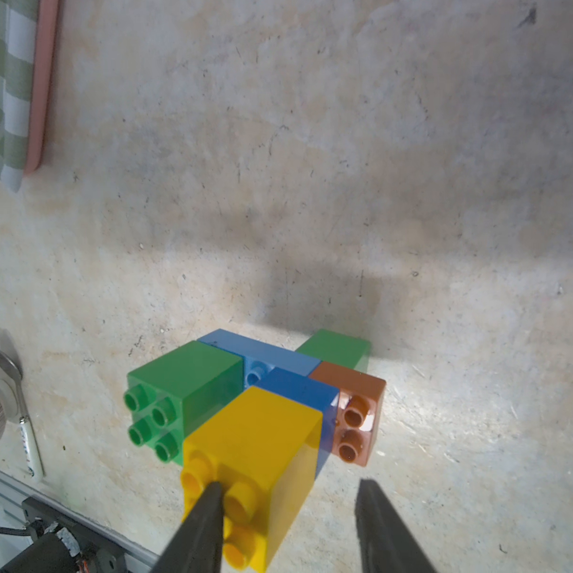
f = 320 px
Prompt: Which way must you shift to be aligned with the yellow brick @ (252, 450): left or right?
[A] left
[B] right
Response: A

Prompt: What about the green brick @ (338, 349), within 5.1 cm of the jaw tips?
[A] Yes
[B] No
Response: B

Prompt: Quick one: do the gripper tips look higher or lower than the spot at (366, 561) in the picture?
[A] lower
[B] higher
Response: B

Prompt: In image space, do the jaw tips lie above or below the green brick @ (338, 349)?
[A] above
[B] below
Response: B

